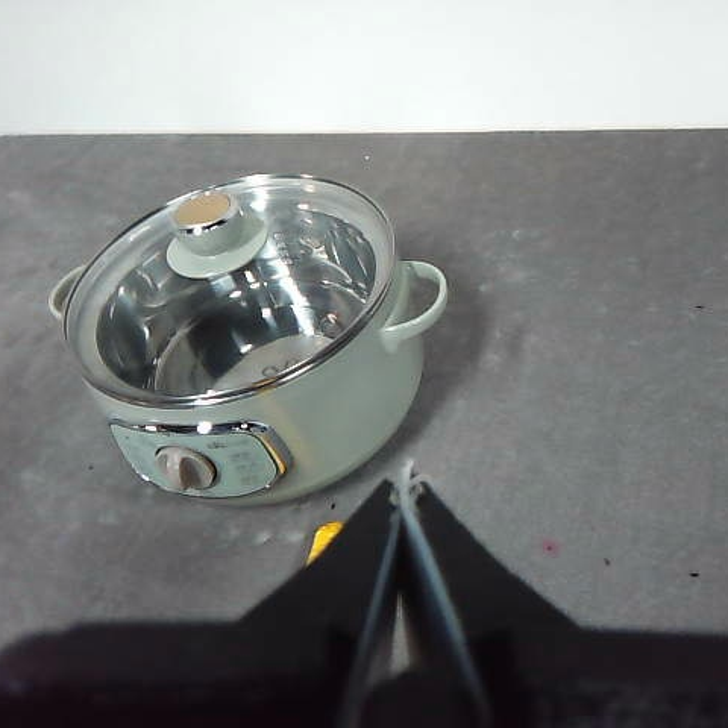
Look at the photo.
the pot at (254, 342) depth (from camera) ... 23.5 in
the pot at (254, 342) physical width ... 9.1 in
